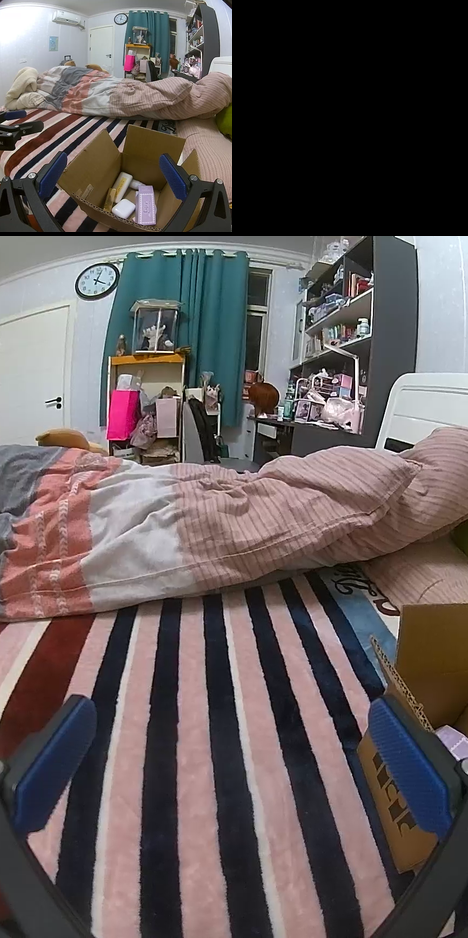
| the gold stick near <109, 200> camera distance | 19.2 cm. |
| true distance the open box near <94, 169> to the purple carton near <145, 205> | 13.7 cm. |
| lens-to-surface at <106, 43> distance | 273.8 cm. |
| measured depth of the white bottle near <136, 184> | 24.3 cm. |
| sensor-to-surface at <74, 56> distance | 262.4 cm. |
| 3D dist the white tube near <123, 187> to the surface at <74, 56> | 325.3 cm. |
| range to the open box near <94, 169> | 17.5 cm. |
